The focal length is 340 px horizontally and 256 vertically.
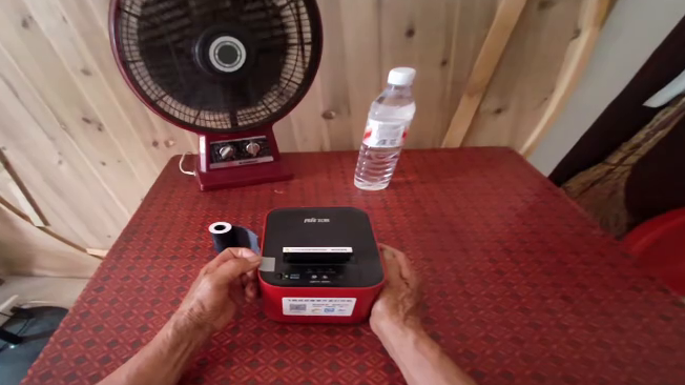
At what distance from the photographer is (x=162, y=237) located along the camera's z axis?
0.48m

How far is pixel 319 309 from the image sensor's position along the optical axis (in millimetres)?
322

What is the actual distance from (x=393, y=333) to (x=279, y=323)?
0.12 m

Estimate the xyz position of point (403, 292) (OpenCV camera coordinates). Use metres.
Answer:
(0.061, 0.129, 0.335)

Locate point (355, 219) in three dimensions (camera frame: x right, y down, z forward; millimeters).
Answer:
(15, 41, 404)

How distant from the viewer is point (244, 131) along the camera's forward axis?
2.114ft

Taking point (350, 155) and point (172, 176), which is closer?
point (172, 176)

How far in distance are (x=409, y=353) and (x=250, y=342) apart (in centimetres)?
16.3

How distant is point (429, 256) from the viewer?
1.625 feet

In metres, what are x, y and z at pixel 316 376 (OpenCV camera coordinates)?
(-0.018, 0.238, 0.293)

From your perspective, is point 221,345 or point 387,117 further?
point 387,117

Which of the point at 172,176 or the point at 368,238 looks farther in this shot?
the point at 172,176

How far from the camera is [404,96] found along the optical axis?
22.26 inches

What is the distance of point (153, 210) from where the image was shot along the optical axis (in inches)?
21.71

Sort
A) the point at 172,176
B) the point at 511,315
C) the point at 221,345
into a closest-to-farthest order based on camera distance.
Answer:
the point at 221,345 < the point at 511,315 < the point at 172,176

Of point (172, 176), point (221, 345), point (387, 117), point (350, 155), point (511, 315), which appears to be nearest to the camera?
point (221, 345)

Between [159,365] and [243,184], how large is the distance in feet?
1.54

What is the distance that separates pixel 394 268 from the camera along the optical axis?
364mm

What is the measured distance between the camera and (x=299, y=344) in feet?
1.07

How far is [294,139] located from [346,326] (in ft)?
2.18

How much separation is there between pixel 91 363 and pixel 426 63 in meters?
0.90

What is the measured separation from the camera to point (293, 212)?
16.15 inches

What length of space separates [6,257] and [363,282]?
169.3 cm
